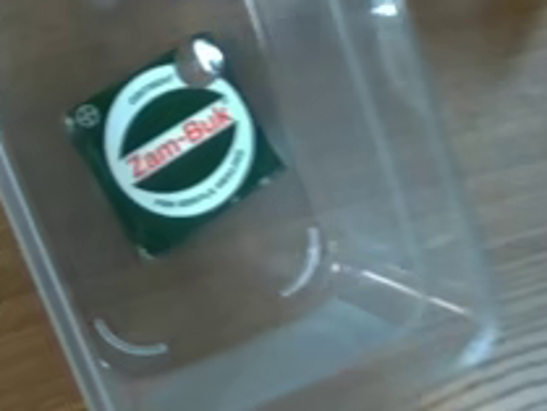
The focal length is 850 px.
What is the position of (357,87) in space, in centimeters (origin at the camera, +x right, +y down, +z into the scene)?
(3.0, -4.3, 31.8)

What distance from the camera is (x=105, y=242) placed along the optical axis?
335 mm

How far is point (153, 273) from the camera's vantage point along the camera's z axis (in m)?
0.342

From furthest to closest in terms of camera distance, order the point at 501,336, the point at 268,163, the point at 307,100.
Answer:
1. the point at 501,336
2. the point at 307,100
3. the point at 268,163

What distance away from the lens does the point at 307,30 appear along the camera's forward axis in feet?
1.079

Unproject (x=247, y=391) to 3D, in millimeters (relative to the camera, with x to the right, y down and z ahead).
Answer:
(-11, 73, 335)

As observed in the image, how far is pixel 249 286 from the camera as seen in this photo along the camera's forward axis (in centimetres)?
35.6

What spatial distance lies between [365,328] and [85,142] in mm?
138

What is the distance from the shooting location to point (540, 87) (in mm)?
397

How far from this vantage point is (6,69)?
1.049ft

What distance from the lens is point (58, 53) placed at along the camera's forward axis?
326 mm

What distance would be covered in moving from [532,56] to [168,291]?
7.62 inches

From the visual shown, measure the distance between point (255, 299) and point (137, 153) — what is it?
9.3 centimetres

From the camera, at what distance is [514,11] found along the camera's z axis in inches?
15.37

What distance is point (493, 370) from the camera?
395 millimetres

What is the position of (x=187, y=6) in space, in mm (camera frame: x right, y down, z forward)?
(-36, -80, 342)

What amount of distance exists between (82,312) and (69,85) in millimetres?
90

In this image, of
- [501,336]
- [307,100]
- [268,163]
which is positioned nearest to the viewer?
[268,163]

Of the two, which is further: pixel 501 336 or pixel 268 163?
pixel 501 336

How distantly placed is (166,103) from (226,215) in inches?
2.75

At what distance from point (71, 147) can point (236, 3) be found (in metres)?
0.090
